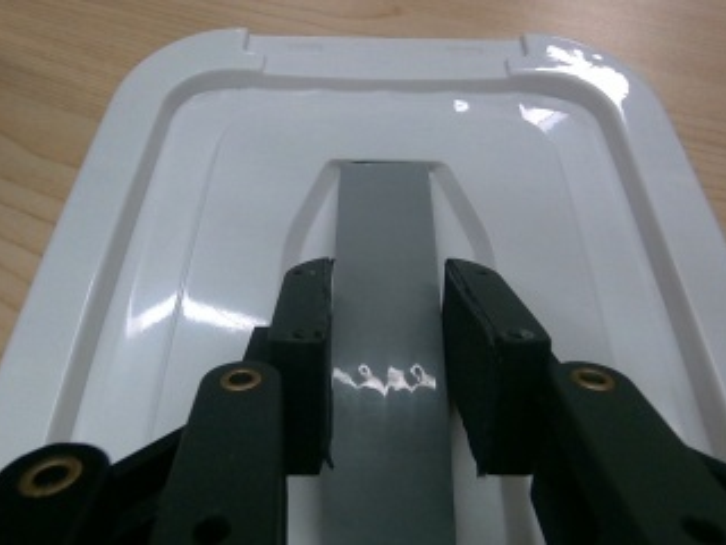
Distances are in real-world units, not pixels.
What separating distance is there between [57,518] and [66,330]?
0.087 meters

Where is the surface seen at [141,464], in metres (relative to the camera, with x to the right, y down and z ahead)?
(-0.028, 0.024, 0.061)

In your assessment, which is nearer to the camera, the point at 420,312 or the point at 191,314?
the point at 420,312

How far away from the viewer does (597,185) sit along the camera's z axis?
0.150 metres

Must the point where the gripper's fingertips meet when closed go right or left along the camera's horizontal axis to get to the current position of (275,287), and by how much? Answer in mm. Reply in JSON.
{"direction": "left", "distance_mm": 28}

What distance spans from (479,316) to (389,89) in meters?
0.109

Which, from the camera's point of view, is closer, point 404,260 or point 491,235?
point 404,260

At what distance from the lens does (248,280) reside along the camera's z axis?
5.12 inches

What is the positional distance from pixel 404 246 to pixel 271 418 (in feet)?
0.198

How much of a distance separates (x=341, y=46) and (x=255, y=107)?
0.037m

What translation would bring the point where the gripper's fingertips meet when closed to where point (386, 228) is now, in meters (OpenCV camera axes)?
(0.000, -0.017, 0.003)

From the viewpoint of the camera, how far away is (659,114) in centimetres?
16.2

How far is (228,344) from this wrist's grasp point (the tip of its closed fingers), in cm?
4.1

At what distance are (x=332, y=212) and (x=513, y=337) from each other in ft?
0.229

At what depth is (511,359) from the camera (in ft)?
0.238

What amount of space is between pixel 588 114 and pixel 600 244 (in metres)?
0.052

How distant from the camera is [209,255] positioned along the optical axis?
0.134 m

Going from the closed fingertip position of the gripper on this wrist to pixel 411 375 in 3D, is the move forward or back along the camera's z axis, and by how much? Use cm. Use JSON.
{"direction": "back", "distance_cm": 2.1}

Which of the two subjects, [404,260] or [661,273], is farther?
[661,273]

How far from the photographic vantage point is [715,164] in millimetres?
154

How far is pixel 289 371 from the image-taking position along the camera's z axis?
73mm

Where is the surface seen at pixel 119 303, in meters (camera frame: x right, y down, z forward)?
(-0.063, 0.008, 0.126)

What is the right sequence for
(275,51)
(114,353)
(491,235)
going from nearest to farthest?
(114,353) → (491,235) → (275,51)

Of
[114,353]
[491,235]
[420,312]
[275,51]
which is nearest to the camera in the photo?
[420,312]

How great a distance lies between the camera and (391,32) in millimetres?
183

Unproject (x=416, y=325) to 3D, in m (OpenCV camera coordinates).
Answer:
(0.010, 0.010, 0.097)

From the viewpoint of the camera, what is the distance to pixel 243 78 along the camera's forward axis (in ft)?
0.555
